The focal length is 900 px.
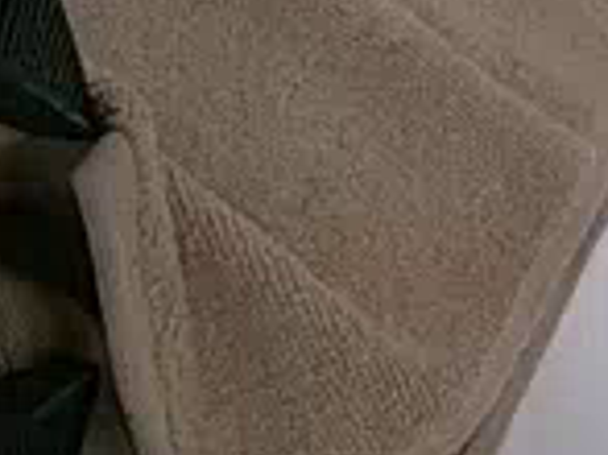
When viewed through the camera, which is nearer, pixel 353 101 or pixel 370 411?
pixel 370 411

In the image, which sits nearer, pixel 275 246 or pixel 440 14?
pixel 275 246

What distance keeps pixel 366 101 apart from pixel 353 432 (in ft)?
0.328

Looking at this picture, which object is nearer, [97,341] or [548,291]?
[97,341]

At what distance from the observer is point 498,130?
279 mm

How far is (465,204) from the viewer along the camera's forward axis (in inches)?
10.47

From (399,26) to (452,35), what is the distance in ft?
0.065

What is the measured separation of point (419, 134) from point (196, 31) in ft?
0.235

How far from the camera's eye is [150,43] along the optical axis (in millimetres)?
260

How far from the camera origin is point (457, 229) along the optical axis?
26.2 centimetres

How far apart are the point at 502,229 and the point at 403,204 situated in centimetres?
3.2

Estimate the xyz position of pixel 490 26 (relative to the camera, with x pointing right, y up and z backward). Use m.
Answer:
(0.064, 0.068, -0.301)

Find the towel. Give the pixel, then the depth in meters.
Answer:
(390, 80), 0.275 meters

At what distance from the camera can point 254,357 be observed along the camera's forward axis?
0.229 metres

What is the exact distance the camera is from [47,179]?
22.6 centimetres

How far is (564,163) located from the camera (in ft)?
0.929

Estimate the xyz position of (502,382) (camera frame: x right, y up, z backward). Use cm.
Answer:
(5.6, -4.4, -24.7)

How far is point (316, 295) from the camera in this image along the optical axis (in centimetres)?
23.8
